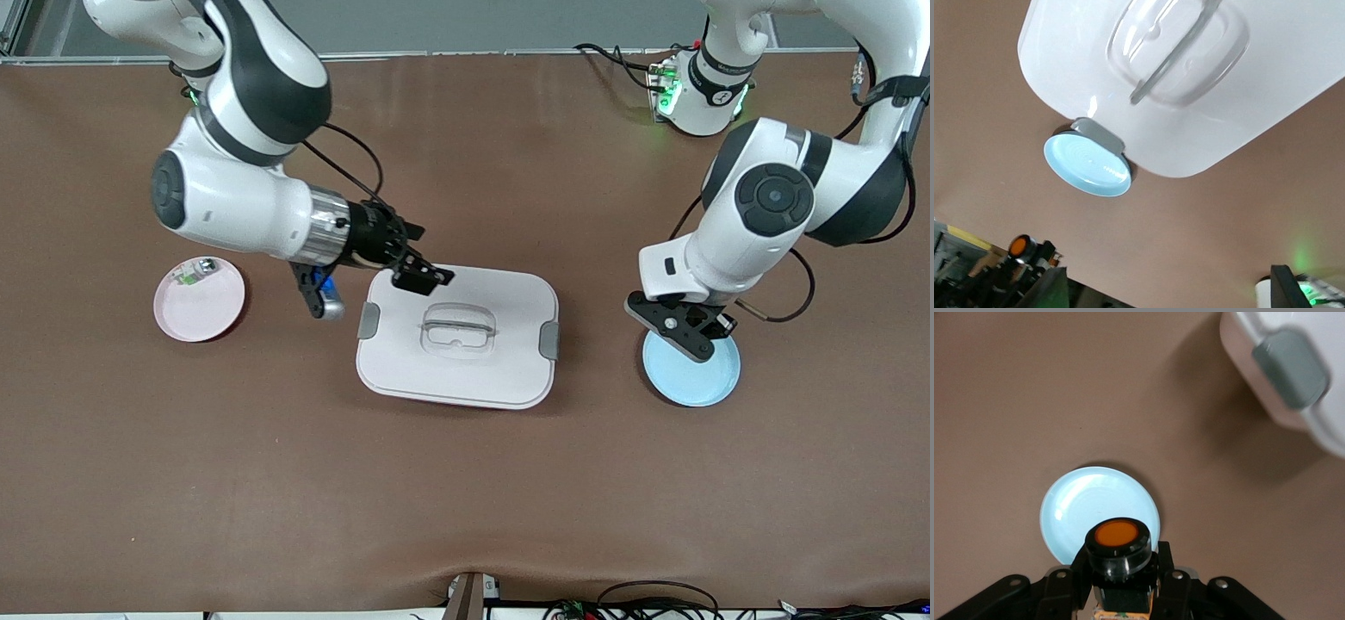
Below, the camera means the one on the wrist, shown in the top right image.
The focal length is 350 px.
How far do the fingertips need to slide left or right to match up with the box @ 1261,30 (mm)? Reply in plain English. Measured sideways from the fingers, the position of the box @ 1261,30 is 66 mm right.
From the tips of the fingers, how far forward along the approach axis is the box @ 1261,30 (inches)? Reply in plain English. The approach-axis offset between the TCP and the box @ 1261,30 is 4.6 in.
